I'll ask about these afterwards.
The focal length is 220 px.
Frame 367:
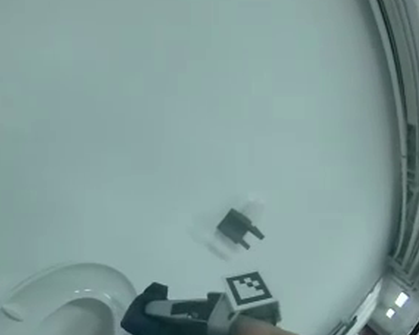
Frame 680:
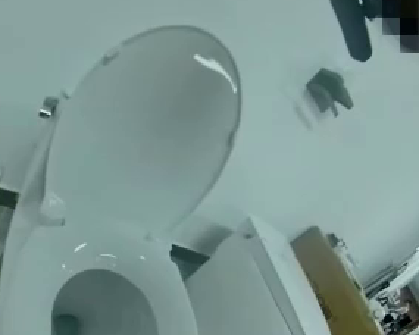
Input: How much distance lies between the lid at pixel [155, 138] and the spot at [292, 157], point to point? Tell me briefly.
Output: roughly 79.8 cm
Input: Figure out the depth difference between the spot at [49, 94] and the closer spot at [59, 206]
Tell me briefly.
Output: 21.3 cm behind.
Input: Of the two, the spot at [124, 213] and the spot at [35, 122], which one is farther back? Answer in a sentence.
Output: That's the spot at [35, 122].
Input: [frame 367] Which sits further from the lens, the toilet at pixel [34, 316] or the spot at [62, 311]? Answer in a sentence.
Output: The spot at [62, 311], it's more distant.
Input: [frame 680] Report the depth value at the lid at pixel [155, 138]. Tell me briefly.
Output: Estimated at 42.8 cm.
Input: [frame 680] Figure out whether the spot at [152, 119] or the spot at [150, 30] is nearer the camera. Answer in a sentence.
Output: The spot at [150, 30] is nearer.
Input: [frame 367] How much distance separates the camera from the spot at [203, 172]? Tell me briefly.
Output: Approximately 78.6 cm.
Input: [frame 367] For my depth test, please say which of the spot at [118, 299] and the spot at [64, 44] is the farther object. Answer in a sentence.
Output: It's the spot at [64, 44].
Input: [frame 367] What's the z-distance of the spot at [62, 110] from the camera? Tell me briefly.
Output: Estimated at 49.2 cm.
